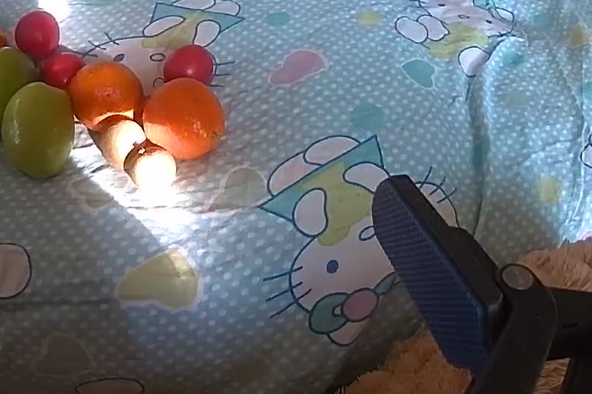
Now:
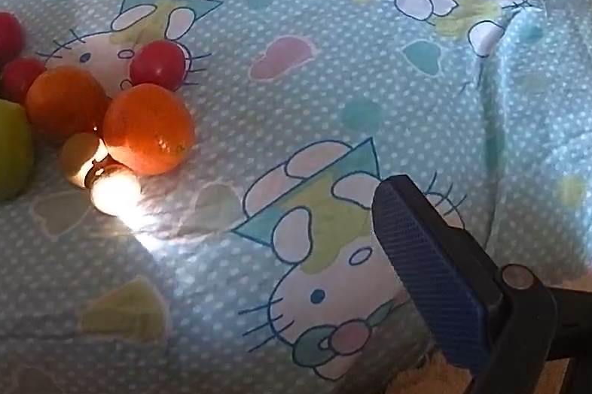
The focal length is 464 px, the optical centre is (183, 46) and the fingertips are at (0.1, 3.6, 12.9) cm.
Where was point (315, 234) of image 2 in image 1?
[330, 212]
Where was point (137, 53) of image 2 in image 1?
[168, 56]
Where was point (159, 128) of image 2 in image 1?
[198, 116]
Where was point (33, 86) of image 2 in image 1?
[75, 77]
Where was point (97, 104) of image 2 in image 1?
[137, 95]
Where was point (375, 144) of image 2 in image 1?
[379, 141]
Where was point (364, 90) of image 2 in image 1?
[369, 97]
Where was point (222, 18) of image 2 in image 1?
[244, 32]
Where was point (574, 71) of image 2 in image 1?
[551, 91]
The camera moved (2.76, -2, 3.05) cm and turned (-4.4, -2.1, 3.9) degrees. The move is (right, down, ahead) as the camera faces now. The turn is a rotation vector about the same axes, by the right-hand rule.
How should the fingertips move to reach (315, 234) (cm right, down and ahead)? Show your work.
In image 1: (330, 212)
Lens distortion: large, but it mostly cancels out here
With the camera's turn undone = (330, 212) rotated by (4.4, 2.1, -3.9) degrees = (355, 164)
Parallax in y = 164 − 234 = -70 px
Pixels from centre = 164 − 46 = 118 px
Depth = (focal length × move down − pixels from centre × move ahead) / parallax = (464 × (-2) − 118 × 3.05) / (-70) = (-928 − 359.9) / (-70) = -1287.9 / (-70) = 18.4 cm
Right of the camera ≈ 5.7 cm
Down from the camera ≈ 8.2 cm
Offset = (right, down, depth) − fingertips = (5.7, 8.2, 18.4) − (0.1, 3.6, 12.9) = (5.6, 4.6, 5.5) cm
If I closed now, would that point be between the fingertips? no
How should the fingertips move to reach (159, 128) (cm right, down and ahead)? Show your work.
In image 1: (198, 116)
Lens distortion: small
With the camera's turn undone = (198, 116) rotated by (4.4, 2.1, -3.9) degrees = (218, 78)
Parallax in x = 218 − 159 = 59 px
Pixels from centre = 218 − 183 = 35 px
Depth = (focal length × move right − pixels from centre × move ahead) / parallax = (464 × 2.76 − 35 × 3.05) / 59 = (1280.64 − 106.75) / 59 = 1173.89 / 59 = 19.9 cm
Right of the camera = (x − centre x) × depth / focal length = (159 − 183) × 19.9 / 464 = -1.0 cm
Down from the camera = (y − centre y) × depth / focal length = (128 − 46) × 19.9 / 464 = 3.5 cm
Offset = (right, down, depth) − fingertips = (-1.0, 3.5, 19.9) − (0.1, 3.6, 12.9) = (-1.1, -0.1, 7.0) cm
If I closed now, would that point be between the fingertips? no
